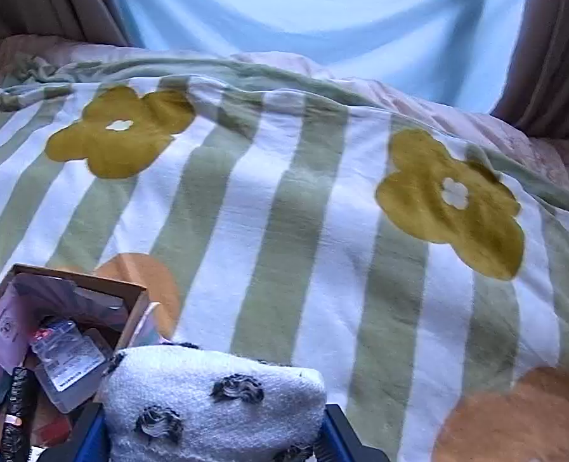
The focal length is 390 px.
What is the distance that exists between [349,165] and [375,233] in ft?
0.491

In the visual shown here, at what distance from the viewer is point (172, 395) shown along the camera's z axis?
0.094 m

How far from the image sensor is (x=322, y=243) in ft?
1.597

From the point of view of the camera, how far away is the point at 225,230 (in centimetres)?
50.6

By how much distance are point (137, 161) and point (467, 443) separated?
581 millimetres

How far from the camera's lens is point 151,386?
95 mm

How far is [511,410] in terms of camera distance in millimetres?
374

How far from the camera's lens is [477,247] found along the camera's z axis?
50.7 centimetres

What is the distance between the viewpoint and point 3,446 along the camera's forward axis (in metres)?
0.263

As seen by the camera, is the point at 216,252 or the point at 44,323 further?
the point at 216,252

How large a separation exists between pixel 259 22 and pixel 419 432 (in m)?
0.998

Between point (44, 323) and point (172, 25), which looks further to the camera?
point (172, 25)

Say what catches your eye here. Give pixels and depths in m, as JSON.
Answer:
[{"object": "box", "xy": [77, 286], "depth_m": 0.352}]

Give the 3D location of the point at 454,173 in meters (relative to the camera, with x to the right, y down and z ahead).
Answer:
(0.271, -0.101, 0.575)

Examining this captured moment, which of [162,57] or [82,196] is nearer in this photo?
[82,196]

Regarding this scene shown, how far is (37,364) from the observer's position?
0.357 metres

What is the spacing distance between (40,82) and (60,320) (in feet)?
2.365

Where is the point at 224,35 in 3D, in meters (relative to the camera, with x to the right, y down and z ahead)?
(-0.140, -0.560, 0.994)
